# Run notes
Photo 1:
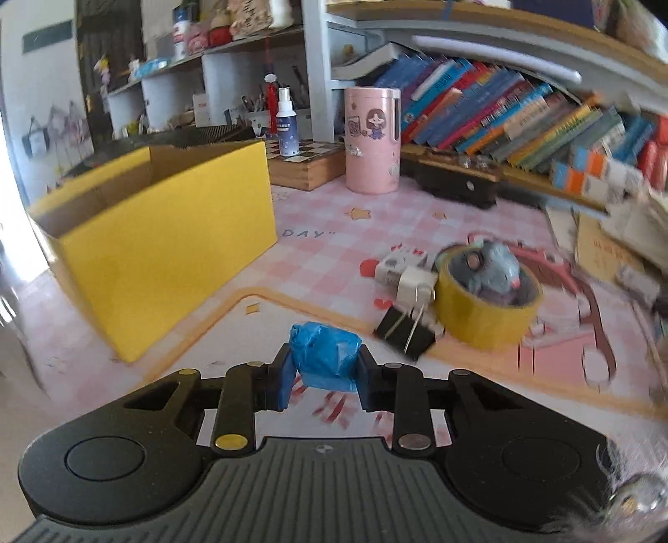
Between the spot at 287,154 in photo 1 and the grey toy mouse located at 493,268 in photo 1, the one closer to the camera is the grey toy mouse located at 493,268 in photo 1.
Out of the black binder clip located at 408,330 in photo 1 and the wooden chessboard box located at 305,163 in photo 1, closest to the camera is the black binder clip.
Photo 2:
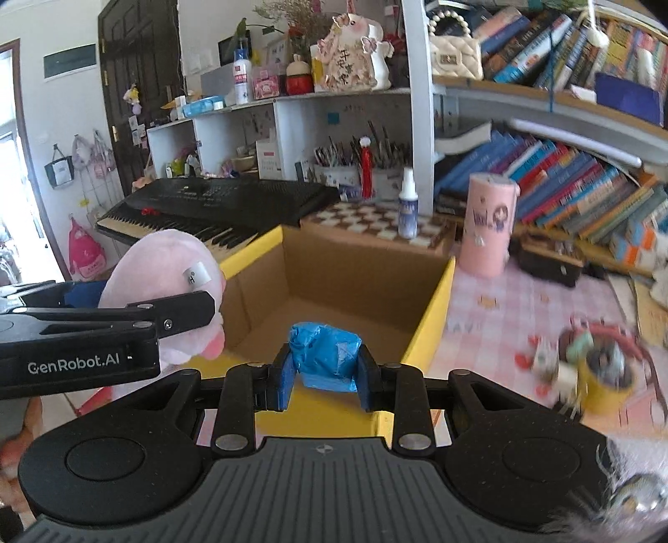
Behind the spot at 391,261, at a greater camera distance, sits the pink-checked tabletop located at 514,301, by 7 centimetres.
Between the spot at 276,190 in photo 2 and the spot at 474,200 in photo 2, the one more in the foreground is the spot at 474,200 in photo 2.
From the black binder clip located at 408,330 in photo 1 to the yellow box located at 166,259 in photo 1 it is 19 centimetres.
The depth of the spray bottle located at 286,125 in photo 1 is 45 centimetres.
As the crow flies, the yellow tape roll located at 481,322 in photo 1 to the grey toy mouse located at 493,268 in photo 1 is 4 centimetres.
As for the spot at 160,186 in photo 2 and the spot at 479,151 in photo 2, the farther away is the spot at 160,186 in photo 2.
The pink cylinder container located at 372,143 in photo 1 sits 40 centimetres from the camera.
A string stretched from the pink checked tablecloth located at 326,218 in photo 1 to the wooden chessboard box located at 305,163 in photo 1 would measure 11 centimetres.
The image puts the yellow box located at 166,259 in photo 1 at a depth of 22 centimetres.
